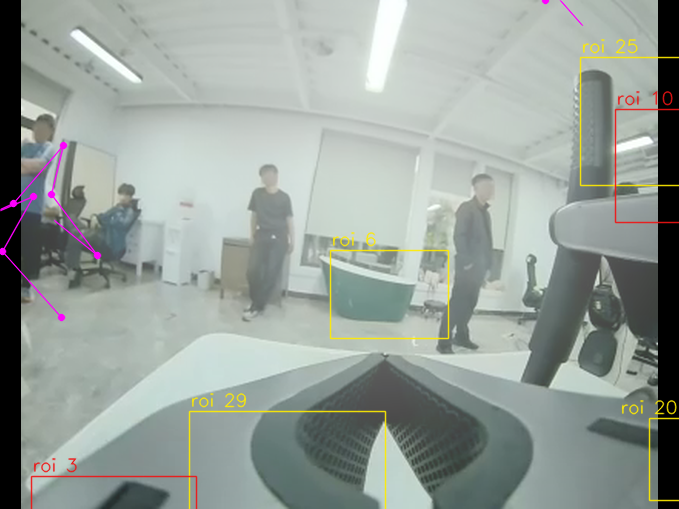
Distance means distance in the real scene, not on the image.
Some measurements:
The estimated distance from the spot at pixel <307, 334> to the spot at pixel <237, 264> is 1.2 m.
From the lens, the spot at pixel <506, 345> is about 2.1 m away.
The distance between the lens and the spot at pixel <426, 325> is 2.7 m.
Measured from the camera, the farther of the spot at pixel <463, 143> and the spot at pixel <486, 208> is the spot at pixel <463, 143>.
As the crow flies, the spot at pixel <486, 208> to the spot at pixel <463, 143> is 1.8 m.
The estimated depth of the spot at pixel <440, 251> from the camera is 3.3 m.
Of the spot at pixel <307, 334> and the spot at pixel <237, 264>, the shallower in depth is the spot at pixel <307, 334>.
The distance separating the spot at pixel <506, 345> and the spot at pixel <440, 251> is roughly 1.7 m.
